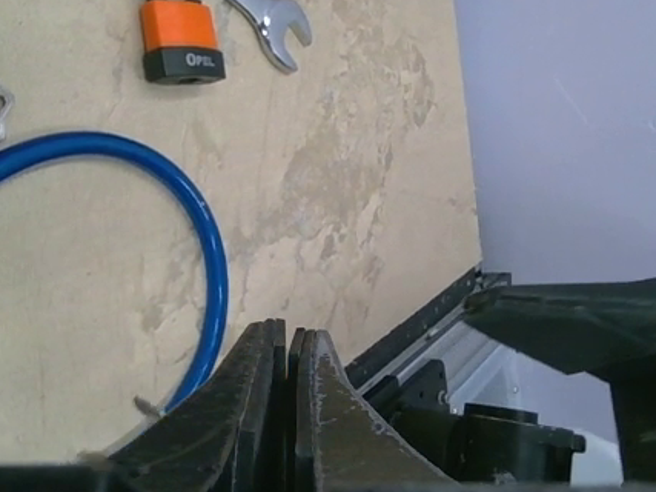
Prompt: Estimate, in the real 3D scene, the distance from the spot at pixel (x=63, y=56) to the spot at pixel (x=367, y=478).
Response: 30.1 centimeters.

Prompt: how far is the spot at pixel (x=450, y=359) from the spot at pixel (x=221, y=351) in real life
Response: 31.8 centimeters.

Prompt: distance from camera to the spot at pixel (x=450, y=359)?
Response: 66.1 centimeters.

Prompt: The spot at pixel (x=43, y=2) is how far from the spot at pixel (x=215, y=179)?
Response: 13.6 centimeters.

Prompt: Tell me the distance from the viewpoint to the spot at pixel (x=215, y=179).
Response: 39.9 centimeters.

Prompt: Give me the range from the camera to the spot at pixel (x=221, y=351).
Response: 40.8 centimeters.

